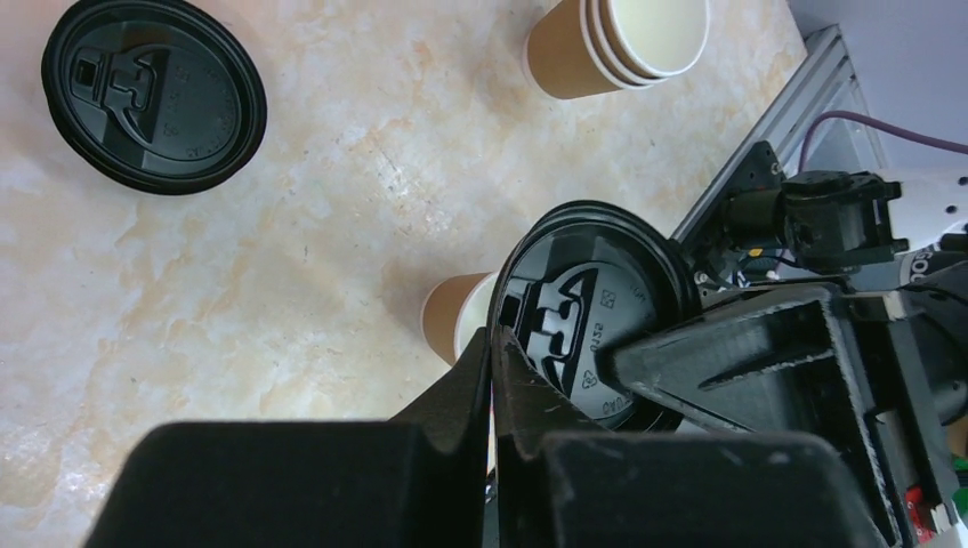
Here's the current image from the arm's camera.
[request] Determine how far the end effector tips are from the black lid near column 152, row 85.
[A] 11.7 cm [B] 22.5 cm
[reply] B
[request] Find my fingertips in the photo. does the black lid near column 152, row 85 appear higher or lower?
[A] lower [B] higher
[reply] B
